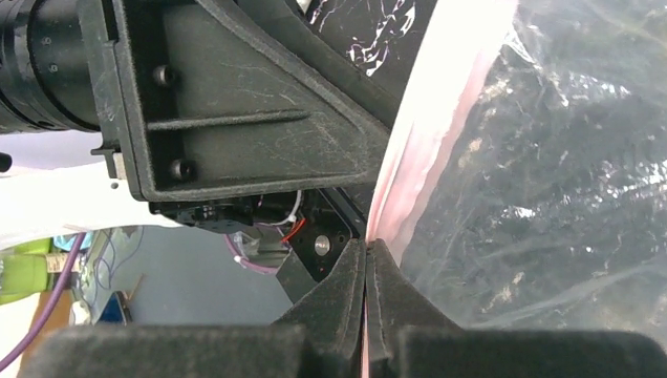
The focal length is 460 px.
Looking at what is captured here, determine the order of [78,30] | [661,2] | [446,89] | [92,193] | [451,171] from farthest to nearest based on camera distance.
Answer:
[92,193], [451,171], [661,2], [78,30], [446,89]

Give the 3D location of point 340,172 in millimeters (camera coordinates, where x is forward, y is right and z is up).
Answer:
(144, 3, 5)

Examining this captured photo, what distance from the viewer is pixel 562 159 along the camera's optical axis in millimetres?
307

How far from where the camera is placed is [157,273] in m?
0.689

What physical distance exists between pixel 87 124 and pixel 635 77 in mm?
313

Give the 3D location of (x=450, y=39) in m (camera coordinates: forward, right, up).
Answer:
(0.140, 0.037, 0.047)

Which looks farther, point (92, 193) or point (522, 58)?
point (92, 193)

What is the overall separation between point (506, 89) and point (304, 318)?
29.5cm

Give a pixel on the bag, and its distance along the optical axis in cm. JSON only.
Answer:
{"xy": [608, 174], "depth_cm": 28.6}

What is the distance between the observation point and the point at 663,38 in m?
0.271

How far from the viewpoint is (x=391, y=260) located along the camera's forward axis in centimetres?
12.0

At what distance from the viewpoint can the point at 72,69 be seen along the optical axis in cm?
17.0

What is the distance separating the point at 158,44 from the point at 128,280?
68.0cm

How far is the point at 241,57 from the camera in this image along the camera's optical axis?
14.5cm

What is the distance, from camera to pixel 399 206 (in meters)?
0.141

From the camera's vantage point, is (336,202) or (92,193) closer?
(92,193)

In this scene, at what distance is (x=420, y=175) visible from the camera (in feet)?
0.460
